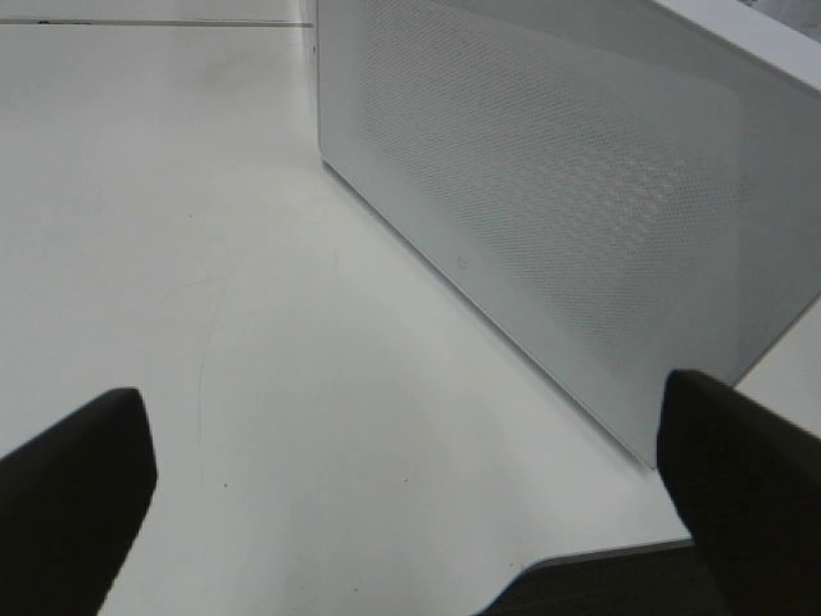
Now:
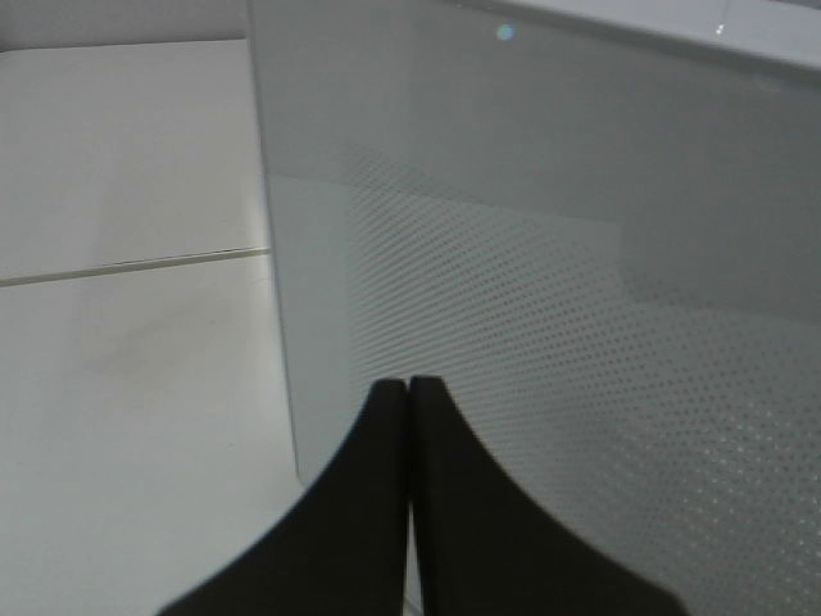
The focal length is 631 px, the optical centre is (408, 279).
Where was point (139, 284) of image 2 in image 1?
[212, 35]
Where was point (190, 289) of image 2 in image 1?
[248, 44]
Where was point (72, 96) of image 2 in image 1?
out of view
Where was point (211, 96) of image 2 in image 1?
out of view
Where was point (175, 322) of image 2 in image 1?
[239, 64]
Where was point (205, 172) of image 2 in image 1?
out of view
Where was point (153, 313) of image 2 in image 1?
[224, 56]
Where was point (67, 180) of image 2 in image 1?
out of view
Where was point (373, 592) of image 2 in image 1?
on the gripper
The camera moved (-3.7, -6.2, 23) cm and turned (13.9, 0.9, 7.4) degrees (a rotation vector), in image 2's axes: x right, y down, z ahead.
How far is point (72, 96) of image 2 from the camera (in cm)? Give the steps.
Match in image 1: out of view, so can't triangulate
Depth by eye: about 72.7 cm
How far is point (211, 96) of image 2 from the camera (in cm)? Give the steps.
Match in image 1: out of view, so can't triangulate
Depth by eye: about 73.3 cm
